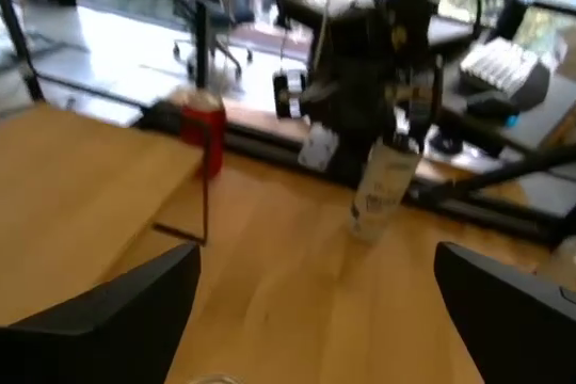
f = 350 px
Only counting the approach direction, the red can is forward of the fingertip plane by 15.1 inches.
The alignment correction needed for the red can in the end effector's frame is 4.8 inches left and 0.2 inches up.
